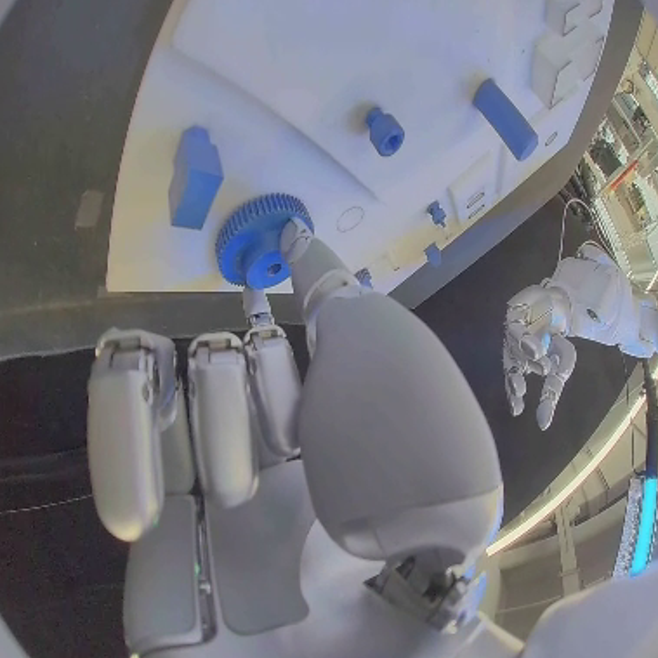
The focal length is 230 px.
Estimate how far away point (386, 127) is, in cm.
7.9
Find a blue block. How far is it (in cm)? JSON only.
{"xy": [193, 176], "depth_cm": 6.1}
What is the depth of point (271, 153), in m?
0.097
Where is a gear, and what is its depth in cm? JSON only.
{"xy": [263, 238], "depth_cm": 12.6}
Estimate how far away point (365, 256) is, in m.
0.239
